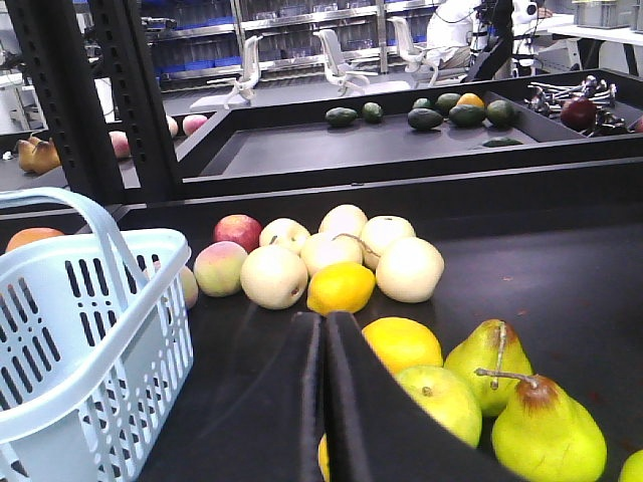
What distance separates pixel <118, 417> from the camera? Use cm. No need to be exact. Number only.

38

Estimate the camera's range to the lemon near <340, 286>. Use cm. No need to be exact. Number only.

58

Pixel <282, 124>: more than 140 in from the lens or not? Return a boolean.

False

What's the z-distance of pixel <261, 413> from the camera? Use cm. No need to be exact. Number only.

7

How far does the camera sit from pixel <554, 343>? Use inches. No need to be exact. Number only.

20

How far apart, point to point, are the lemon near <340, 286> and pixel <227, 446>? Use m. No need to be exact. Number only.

0.52

